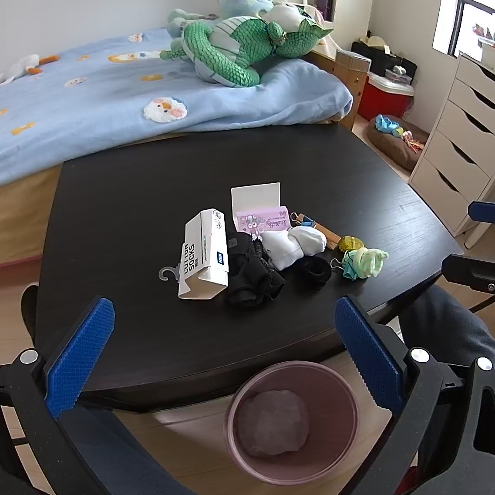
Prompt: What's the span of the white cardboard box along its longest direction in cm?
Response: approximately 8.6 cm

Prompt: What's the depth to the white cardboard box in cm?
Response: approximately 22.8 cm

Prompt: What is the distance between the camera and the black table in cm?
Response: approximately 35.4 cm

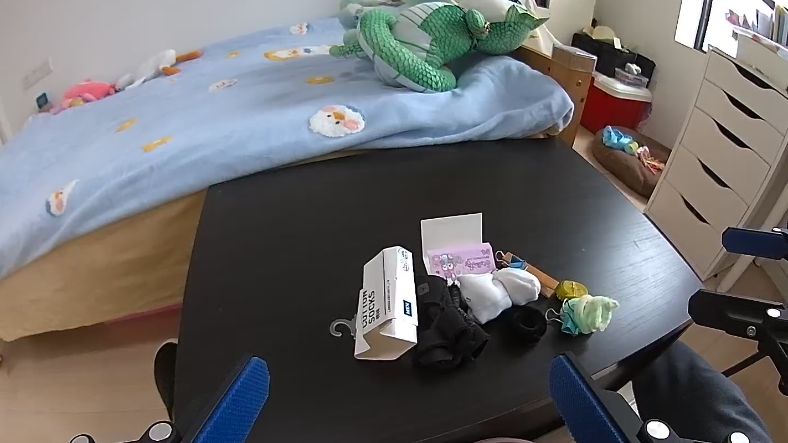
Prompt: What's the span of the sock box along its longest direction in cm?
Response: approximately 8.8 cm

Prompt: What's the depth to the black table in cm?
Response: approximately 37.4 cm

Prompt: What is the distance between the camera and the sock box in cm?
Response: approximately 23.1 cm

